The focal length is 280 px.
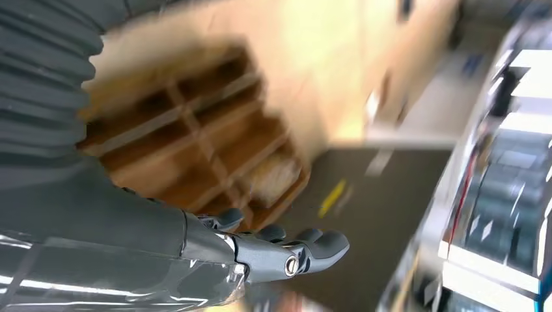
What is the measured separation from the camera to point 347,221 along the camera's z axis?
1.391 feet

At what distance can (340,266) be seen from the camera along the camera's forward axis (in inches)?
13.93

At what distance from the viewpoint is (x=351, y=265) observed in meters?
0.349

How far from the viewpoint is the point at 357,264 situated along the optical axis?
1.139 ft

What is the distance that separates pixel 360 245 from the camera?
1.228 ft

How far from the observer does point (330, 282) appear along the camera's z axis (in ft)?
1.111

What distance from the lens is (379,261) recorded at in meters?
0.340

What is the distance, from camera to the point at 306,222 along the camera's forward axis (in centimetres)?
45.5

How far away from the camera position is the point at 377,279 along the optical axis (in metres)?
0.320
